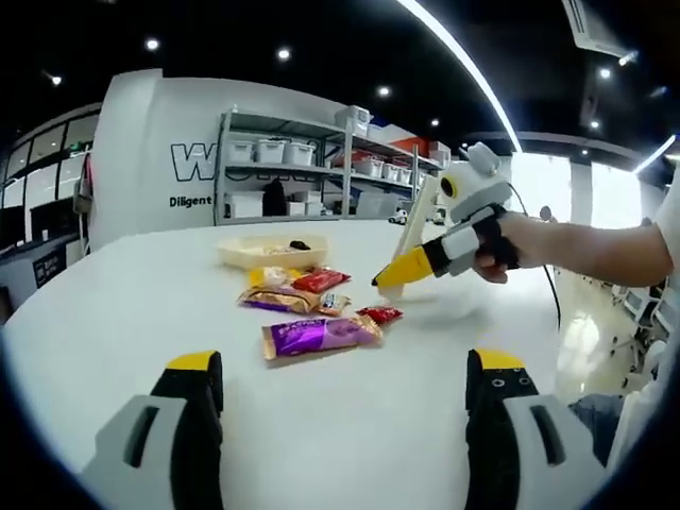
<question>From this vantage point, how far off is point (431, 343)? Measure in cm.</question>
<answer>16.8 centimetres</answer>
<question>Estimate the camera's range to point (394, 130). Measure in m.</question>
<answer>3.803 metres</answer>
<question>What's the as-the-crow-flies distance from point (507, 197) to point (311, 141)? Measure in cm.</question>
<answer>319.5 centimetres</answer>
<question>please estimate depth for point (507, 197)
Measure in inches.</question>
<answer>7.8 inches</answer>
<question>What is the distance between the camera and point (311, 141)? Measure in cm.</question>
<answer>291.6 centimetres</answer>
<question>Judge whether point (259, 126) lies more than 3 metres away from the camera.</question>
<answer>no</answer>
